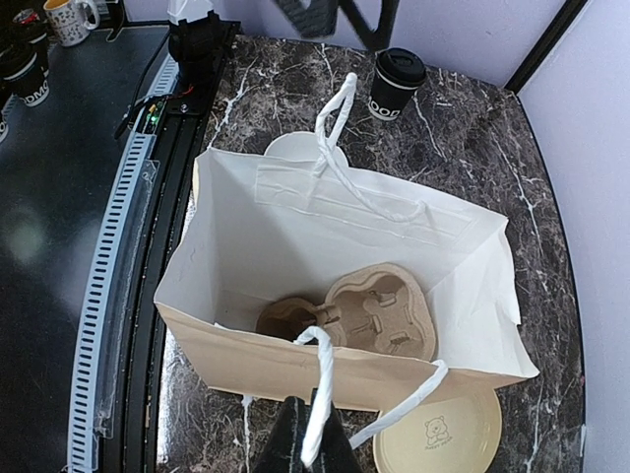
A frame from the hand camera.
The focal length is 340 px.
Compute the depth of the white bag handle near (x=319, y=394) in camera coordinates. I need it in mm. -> I'd say 88 millimetres.
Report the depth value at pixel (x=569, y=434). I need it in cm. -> Depth: 40 centimetres.
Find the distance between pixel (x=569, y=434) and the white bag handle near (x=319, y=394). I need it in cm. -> Somewhere around 63 centimetres.
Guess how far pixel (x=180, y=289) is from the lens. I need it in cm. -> Approximately 17 centimetres.
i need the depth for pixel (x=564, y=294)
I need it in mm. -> 499 millimetres from the camera.
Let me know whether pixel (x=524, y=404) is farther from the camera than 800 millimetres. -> nope
